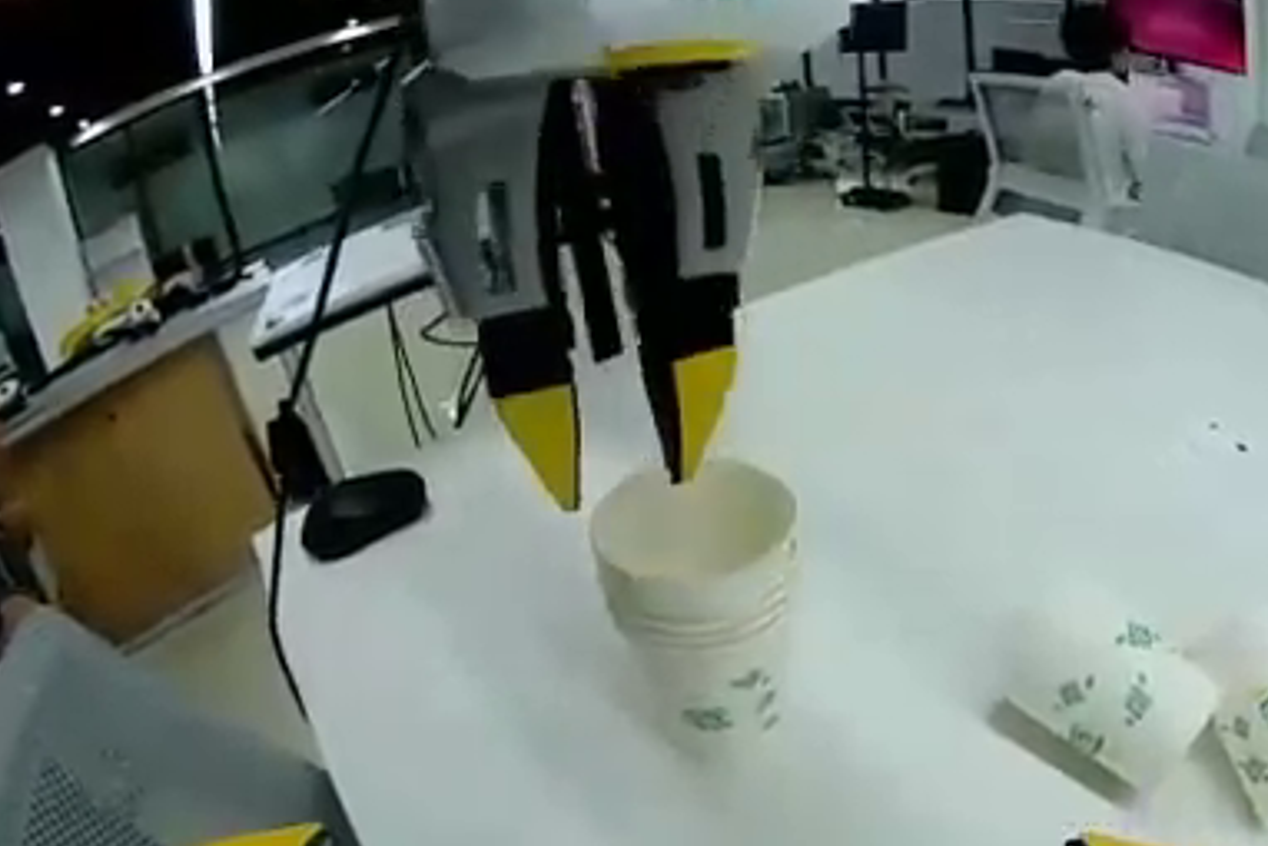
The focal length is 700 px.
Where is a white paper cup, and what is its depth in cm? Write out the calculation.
Location: (685, 552)
Edges: (592, 542), (794, 542)
Size in pixels = 794 - 592 = 202 px
True size ≈ 7.2 cm
Depth = focal length × true size / size in pixels = 700 × 7.2 / 202 = 25.0 cm
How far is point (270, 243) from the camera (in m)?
4.773
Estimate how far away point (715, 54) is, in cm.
9.8
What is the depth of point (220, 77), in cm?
381.7
